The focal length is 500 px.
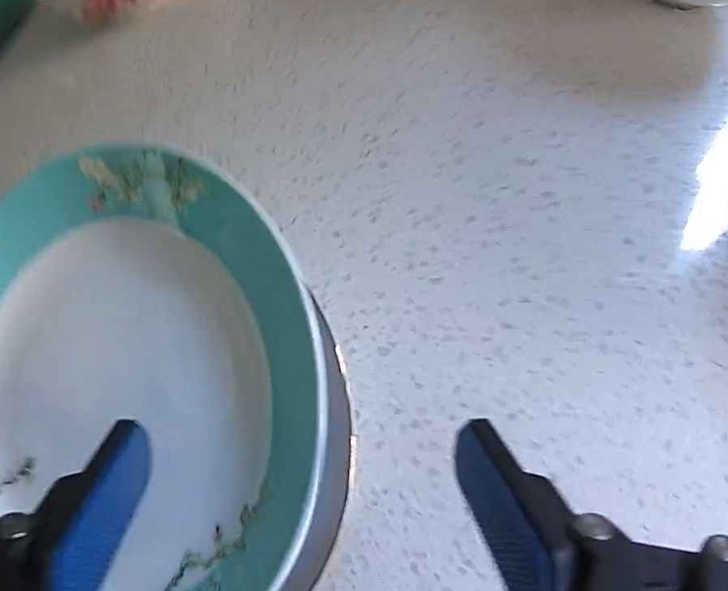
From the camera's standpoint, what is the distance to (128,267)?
21.6 centimetres

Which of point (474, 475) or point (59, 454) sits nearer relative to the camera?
point (474, 475)

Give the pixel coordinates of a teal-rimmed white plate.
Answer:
[120, 349]

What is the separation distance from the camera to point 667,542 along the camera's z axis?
0.172m

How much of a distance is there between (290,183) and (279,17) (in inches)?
5.00

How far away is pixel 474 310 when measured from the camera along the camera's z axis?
0.215 metres

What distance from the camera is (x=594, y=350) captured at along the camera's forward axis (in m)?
0.200

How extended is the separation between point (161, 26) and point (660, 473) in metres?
0.406

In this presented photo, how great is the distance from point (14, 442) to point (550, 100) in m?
0.335

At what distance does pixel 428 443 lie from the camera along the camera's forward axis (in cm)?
20.5

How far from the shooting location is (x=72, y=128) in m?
0.291

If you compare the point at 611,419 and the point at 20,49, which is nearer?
the point at 611,419

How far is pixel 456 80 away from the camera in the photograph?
244mm

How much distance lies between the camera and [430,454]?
0.667ft

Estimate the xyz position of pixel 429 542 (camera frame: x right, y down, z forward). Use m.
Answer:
(0.031, 0.106, 0.194)

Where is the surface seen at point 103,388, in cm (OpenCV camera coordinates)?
(-12.1, 4.5, 20.7)

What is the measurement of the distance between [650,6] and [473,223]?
0.199m

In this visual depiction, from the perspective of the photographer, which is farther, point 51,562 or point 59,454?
point 59,454
